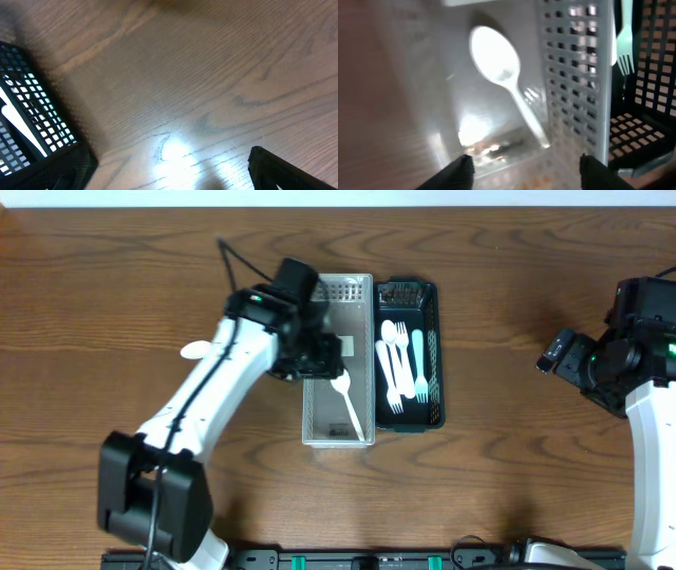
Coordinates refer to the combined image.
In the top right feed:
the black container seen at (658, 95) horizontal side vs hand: right
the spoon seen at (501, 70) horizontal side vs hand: left
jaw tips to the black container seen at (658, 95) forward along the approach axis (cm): 14.1
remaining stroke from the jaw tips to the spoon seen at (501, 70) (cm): 12.3
